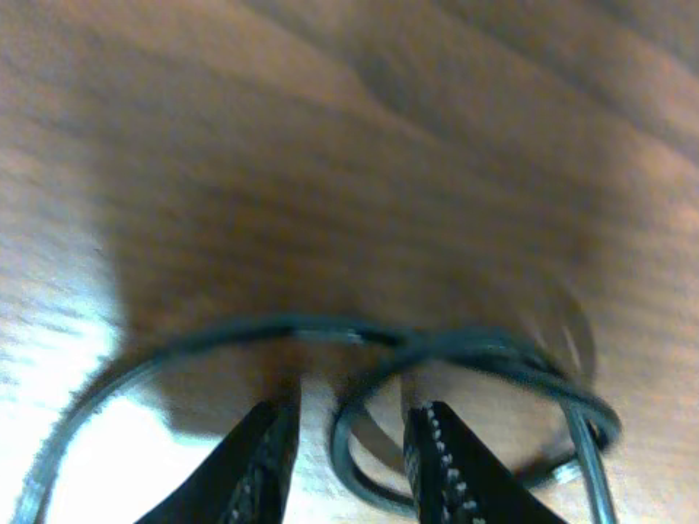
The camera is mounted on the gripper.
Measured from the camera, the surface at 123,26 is 7.6 cm away.
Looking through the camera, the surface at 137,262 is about 8.5 cm away.
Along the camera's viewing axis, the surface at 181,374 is 9.1 cm out.
